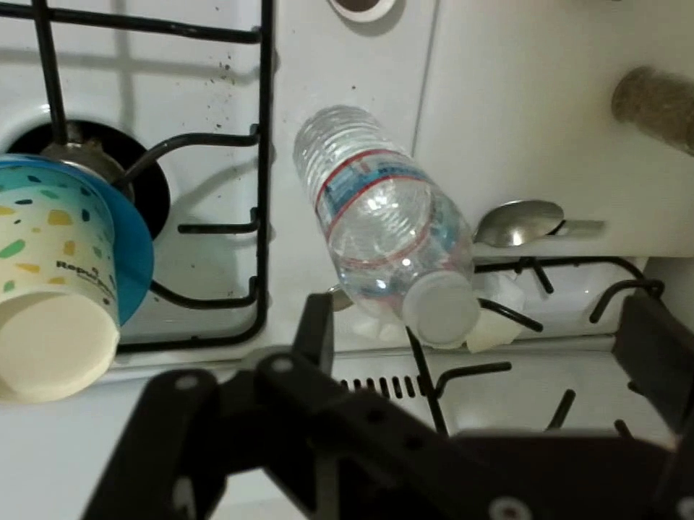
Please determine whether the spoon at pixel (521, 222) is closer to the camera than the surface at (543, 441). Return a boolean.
False
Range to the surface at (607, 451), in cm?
9.0
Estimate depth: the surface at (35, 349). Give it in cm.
23.0
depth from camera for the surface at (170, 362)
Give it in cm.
41.7
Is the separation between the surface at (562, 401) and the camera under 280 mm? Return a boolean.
False
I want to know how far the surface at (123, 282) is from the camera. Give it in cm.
31.2
